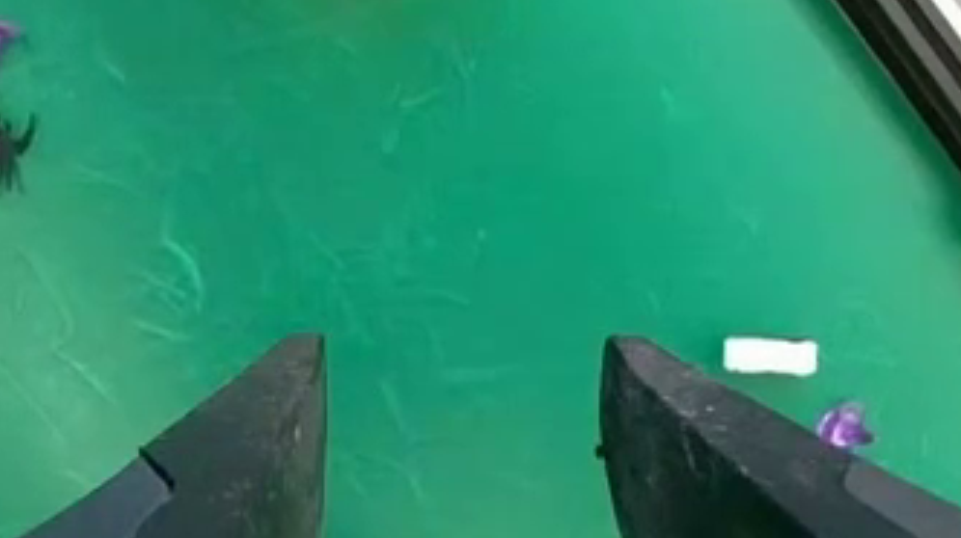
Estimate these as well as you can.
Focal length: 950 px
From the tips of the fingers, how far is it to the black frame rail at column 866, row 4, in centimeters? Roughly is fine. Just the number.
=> 31
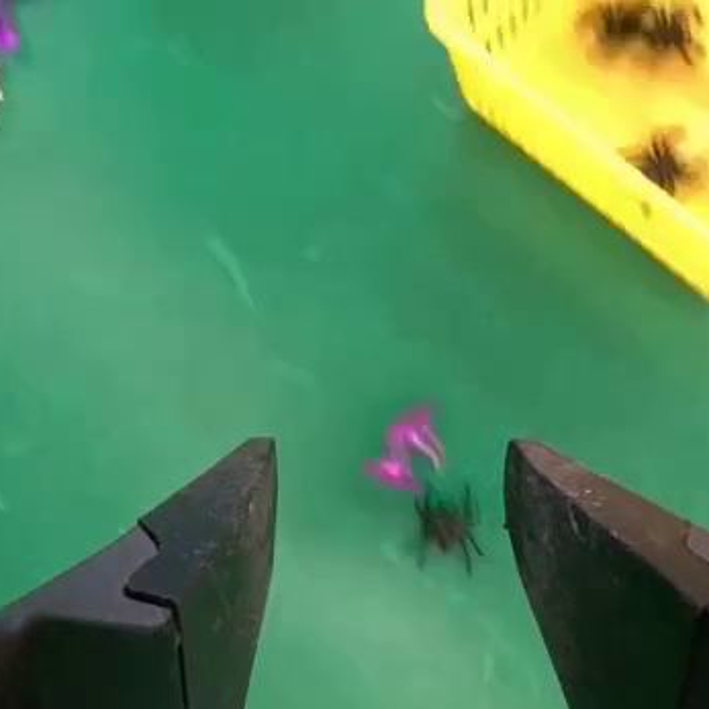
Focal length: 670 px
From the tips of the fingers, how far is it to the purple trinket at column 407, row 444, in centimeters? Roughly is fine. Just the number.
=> 15
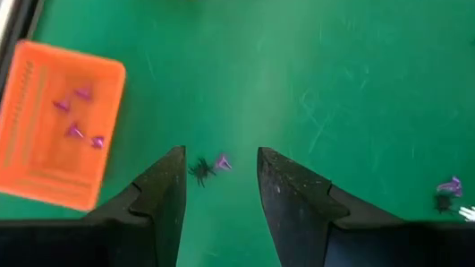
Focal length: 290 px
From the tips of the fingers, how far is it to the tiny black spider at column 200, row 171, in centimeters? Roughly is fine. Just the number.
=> 24
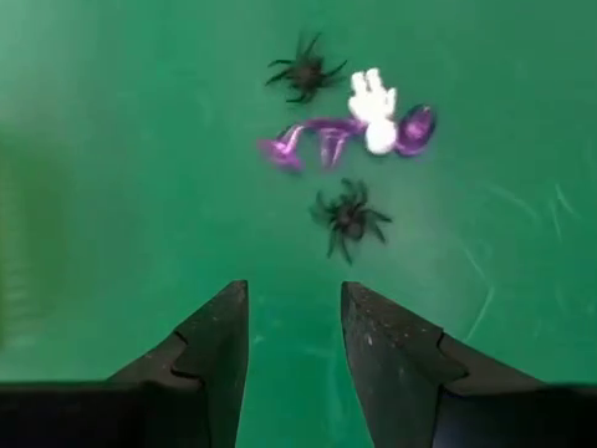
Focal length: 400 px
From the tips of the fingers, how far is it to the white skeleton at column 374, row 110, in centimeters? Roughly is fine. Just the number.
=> 10
